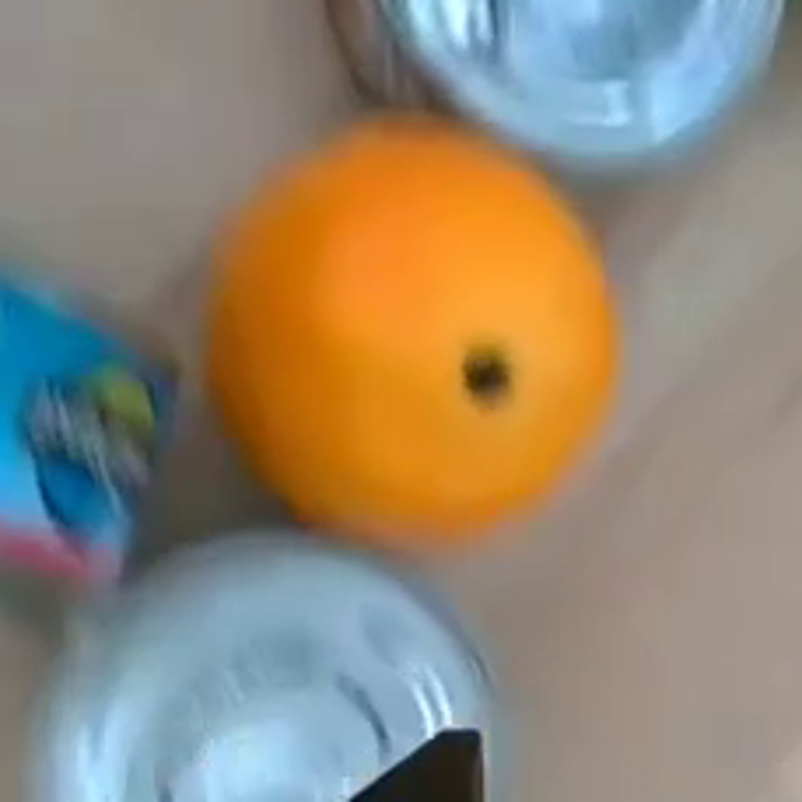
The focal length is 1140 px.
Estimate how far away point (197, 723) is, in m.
0.194
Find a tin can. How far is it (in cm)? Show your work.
Pixel: (583, 33)
Edges: (344, 49), (772, 49)
Span in pixels = 772 - 344 = 428 px
Real span ≈ 8.5 cm
Depth = focal length * real span / span in pixels = 1140 * 8.5 / 428 = 22.6 cm
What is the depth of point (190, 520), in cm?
22.5
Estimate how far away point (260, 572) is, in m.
0.199
